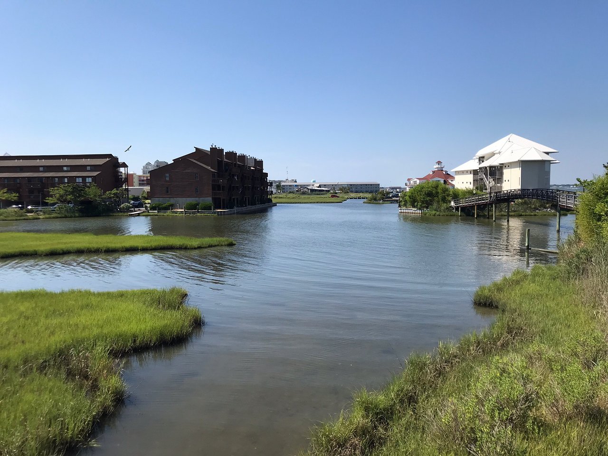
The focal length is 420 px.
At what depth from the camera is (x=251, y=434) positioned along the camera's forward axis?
693 centimetres

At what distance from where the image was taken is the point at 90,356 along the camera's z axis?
866 cm

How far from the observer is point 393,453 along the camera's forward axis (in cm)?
545

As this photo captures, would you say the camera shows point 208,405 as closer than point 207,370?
Yes

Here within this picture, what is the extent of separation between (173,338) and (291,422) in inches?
194

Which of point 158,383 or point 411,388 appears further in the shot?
point 158,383

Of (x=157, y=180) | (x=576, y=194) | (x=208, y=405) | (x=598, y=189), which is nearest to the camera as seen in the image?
(x=208, y=405)

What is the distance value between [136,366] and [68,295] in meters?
5.93

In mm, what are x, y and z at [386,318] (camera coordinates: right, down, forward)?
(2585, 2807, 13234)

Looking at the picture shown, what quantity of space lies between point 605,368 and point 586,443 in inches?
76.7

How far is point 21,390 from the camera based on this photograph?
23.1 ft

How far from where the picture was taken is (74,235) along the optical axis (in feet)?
109

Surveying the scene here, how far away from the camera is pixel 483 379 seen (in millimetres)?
5809

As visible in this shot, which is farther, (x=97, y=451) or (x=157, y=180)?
(x=157, y=180)

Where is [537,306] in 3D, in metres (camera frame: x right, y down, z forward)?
(6.72, 2.25, 12.22)

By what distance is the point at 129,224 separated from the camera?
48.6 metres

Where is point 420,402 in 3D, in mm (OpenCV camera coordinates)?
(1874, 2806, 6820)

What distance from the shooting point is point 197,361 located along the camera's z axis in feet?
32.4

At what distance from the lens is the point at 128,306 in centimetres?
1265

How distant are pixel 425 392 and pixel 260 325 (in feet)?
20.7

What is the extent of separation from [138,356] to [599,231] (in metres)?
18.9

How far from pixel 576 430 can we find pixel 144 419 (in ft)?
21.3

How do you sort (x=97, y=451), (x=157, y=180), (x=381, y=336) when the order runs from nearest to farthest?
(x=97, y=451), (x=381, y=336), (x=157, y=180)
